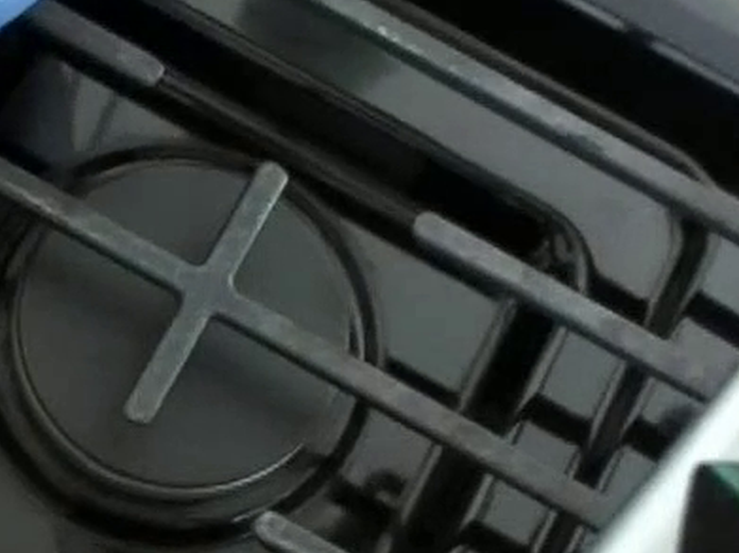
more remote of the surface at (x=675, y=450) and the surface at (x=687, y=116) ... the surface at (x=687, y=116)
estimated 3D distance, the surface at (x=613, y=285) to the surface at (x=433, y=59) ... 96 mm
measured depth of the surface at (x=651, y=346) ... 424 mm
measured distance the surface at (x=675, y=450) to the surface at (x=600, y=180) ... 175 mm
